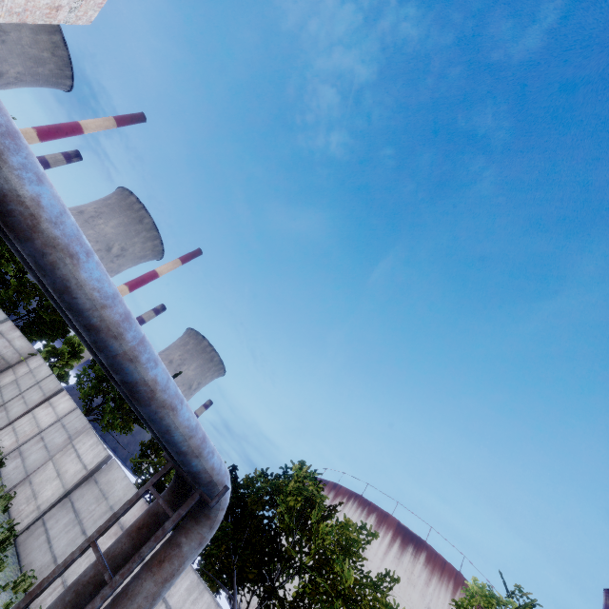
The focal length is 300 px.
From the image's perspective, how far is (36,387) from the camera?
19.8 metres

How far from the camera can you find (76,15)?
11.8 m

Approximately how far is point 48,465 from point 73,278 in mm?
15874

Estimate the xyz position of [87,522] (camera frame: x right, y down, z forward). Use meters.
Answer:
(-7.93, 7.97, 11.11)

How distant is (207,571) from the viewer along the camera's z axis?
11.4 metres

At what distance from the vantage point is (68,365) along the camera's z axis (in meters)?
25.8

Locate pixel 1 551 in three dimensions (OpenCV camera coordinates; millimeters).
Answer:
(-9277, 7558, 9320)

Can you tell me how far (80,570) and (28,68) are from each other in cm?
10514

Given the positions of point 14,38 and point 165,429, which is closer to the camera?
point 165,429

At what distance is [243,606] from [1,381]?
66752 millimetres

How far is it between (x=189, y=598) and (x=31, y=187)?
10.8 m

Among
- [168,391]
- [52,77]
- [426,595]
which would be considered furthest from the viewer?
[52,77]

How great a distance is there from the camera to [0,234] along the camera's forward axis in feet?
11.7

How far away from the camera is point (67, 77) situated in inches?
3036

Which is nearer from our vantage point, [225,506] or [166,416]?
[166,416]

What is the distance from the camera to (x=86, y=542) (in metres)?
4.93

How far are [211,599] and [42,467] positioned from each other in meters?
10.8

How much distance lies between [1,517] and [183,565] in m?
12.3

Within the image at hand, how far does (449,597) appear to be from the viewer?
2181 inches

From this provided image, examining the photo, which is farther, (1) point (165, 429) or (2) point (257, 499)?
(2) point (257, 499)

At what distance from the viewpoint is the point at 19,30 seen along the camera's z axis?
66.1m

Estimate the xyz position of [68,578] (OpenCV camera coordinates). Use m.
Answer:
(-7.47, 8.68, 9.66)

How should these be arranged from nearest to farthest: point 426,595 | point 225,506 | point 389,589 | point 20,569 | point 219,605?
point 225,506, point 219,605, point 20,569, point 389,589, point 426,595
